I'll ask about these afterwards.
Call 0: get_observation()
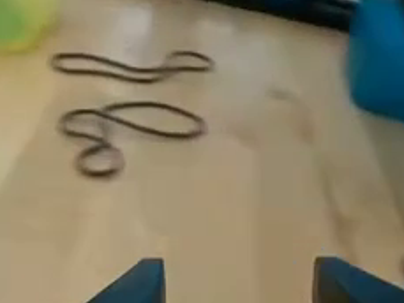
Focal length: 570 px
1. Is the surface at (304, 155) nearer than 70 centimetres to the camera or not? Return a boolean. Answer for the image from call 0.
true
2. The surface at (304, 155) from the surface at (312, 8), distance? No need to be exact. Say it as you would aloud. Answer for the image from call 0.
thirty-two centimetres
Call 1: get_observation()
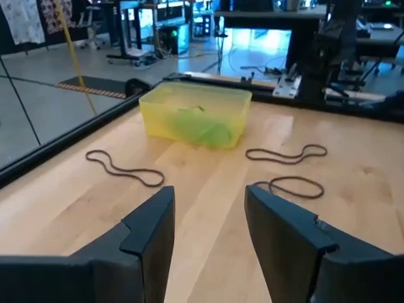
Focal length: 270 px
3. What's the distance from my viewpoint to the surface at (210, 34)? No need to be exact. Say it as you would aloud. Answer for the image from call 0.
fifty-seven centimetres
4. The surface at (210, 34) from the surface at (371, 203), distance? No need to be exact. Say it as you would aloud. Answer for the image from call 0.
twenty-seven centimetres
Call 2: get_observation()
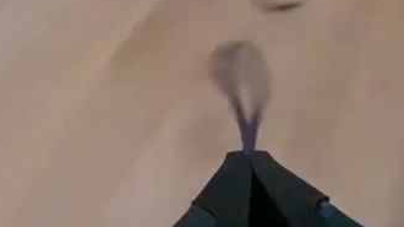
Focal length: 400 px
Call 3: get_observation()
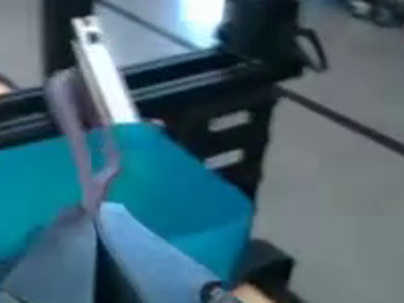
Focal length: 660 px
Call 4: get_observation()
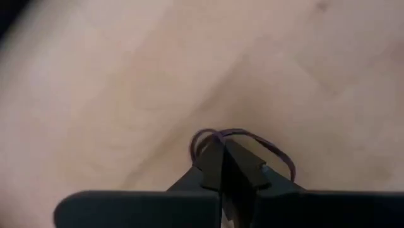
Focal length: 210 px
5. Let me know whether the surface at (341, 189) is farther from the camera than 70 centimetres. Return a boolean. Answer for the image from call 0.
false
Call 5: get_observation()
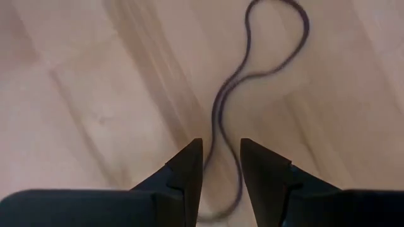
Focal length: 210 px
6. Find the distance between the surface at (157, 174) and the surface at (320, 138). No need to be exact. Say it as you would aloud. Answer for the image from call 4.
nine centimetres
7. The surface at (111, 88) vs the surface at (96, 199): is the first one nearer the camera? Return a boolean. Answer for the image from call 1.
false
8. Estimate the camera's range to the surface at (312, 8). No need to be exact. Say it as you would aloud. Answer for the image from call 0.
sixty-seven centimetres
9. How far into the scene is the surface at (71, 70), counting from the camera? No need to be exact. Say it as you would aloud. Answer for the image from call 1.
three hundred eighty-seven centimetres
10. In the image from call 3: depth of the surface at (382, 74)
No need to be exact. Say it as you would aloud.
two hundred ninety-two centimetres
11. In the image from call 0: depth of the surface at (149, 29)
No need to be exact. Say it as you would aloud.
fifty-four centimetres
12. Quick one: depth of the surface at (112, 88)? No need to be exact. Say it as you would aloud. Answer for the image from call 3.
fifty centimetres
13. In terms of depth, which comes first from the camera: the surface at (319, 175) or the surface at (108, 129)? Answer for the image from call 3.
the surface at (108, 129)
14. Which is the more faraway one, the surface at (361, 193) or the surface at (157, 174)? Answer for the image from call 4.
the surface at (157, 174)
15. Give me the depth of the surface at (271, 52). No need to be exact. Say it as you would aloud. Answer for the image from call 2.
twenty-six centimetres
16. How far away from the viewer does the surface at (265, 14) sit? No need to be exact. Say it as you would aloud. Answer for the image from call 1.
one hundred twelve centimetres
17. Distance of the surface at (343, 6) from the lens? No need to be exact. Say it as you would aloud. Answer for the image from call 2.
twenty-nine centimetres
